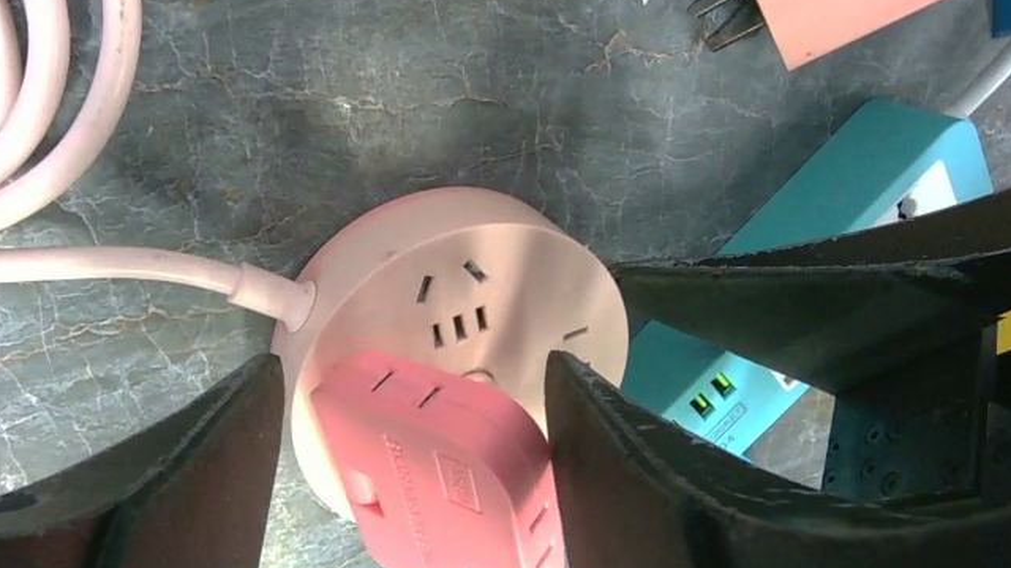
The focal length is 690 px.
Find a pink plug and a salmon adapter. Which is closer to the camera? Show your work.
Pink plug: pixel (439, 450), depth ≈ 13.3 cm
Salmon adapter: pixel (462, 289), depth ≈ 16.9 cm
Depths: 13.3 < 16.9
Closer: pink plug
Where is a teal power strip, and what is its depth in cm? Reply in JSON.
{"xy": [894, 169], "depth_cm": 21.0}
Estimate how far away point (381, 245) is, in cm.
16.5
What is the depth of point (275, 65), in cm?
16.0
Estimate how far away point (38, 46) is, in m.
0.13
